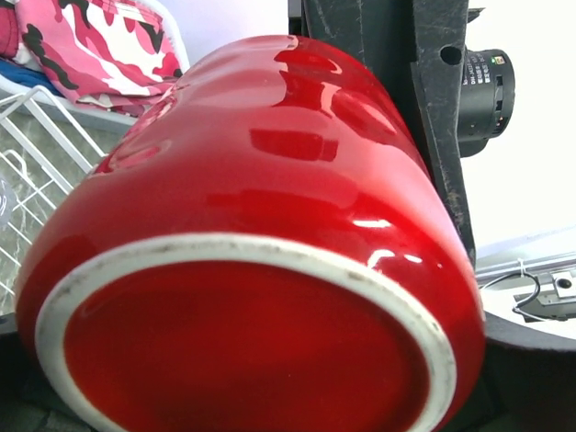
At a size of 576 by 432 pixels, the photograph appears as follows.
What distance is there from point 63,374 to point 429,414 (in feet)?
0.214

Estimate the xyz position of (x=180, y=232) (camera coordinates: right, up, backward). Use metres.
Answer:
(-0.014, -0.002, -0.047)

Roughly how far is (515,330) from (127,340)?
0.068m

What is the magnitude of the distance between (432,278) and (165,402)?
5.0 centimetres

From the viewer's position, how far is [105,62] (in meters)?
0.517

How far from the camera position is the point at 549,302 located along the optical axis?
2.574ft

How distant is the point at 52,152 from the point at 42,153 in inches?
0.61

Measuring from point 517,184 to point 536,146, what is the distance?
90 millimetres

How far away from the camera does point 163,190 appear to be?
49 mm

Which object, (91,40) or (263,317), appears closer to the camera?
(263,317)

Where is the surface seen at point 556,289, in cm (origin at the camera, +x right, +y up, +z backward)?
(61.5, -17.0, -81.8)

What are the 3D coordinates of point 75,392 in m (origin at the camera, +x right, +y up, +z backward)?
(-0.038, -0.032, -0.063)

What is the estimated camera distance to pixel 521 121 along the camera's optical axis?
2.353ft

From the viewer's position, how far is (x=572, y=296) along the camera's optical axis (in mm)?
795

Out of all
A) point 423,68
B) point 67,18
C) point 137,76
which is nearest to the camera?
point 423,68

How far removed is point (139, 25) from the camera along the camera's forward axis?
59.0 cm

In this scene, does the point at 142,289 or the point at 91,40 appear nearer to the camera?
the point at 142,289

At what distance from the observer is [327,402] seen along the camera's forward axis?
0.200ft

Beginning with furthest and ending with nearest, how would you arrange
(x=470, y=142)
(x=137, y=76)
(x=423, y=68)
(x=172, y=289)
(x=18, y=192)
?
1. (x=137, y=76)
2. (x=18, y=192)
3. (x=470, y=142)
4. (x=423, y=68)
5. (x=172, y=289)

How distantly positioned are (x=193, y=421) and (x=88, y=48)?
595 millimetres

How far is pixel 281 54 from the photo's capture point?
0.287ft

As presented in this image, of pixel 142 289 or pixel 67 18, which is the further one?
pixel 67 18

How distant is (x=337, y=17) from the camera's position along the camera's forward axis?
0.123 metres
